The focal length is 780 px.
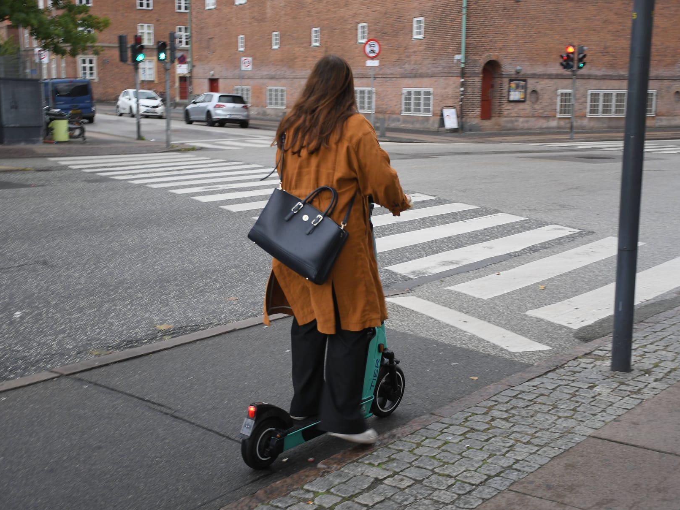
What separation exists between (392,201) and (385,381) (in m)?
1.13

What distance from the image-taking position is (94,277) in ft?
26.1

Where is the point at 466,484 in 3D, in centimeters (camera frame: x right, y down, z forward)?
(59, 106, 358)

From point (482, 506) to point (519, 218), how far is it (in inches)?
336

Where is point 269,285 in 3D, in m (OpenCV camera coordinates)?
(-0.36, 0.16, 4.05)

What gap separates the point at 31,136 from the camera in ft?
73.4

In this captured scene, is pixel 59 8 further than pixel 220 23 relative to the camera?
No

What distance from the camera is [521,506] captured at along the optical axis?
11.0ft

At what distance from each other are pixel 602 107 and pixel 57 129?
1002 inches

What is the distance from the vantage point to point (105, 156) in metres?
21.1

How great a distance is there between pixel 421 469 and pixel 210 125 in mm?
34100

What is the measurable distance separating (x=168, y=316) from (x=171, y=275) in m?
1.42

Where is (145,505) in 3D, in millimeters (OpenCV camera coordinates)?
(-881, 1135, 3559)

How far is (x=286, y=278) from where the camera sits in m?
3.92

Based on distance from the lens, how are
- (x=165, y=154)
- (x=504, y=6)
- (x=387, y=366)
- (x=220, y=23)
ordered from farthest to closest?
(x=220, y=23)
(x=504, y=6)
(x=165, y=154)
(x=387, y=366)

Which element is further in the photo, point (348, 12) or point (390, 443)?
point (348, 12)

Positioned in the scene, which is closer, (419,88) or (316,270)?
(316,270)

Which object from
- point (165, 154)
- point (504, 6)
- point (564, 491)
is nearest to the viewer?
point (564, 491)

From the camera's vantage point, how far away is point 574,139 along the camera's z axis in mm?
30329

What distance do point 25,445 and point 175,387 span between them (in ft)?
3.46

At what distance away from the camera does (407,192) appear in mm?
13869

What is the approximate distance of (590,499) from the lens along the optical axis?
3.39m

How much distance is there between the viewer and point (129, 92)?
43975 millimetres
